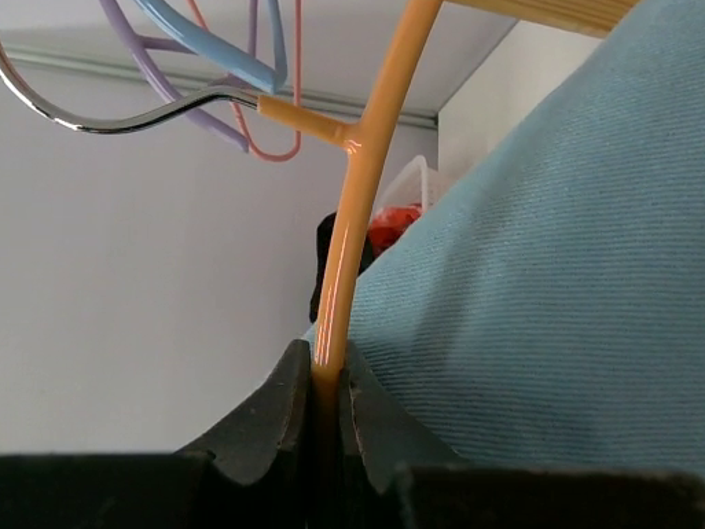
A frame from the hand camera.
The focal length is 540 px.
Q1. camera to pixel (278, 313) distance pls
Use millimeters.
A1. 966mm.

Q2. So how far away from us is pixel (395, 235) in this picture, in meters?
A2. 0.79m.

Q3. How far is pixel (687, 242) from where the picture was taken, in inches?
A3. 5in.

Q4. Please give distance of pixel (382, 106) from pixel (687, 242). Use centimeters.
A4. 7cm.

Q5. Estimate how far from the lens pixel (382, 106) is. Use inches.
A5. 4in.

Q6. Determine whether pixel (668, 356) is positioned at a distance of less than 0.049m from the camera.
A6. Nope.

